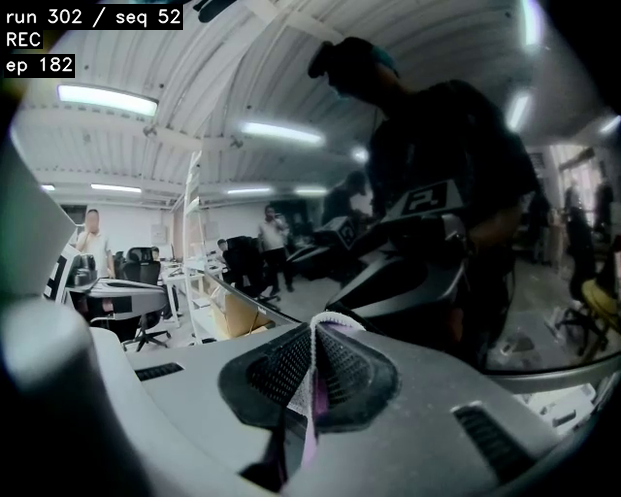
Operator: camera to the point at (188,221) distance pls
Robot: approx. 1043 mm
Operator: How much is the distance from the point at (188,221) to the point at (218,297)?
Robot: approx. 836 mm
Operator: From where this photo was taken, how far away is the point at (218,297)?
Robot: approx. 687 mm
